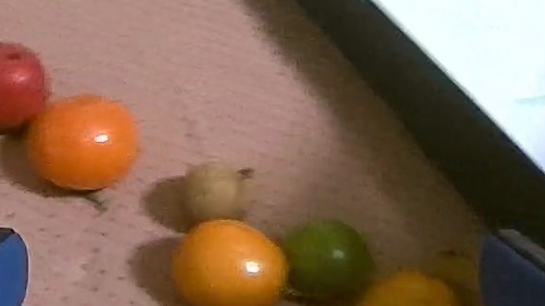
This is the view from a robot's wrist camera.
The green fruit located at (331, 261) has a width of 26 mm.
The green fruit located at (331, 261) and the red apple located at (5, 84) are 139 mm apart.
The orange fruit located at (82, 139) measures 39 mm across.
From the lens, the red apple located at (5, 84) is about 256 mm away.
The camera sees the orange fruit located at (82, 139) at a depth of 233 mm.
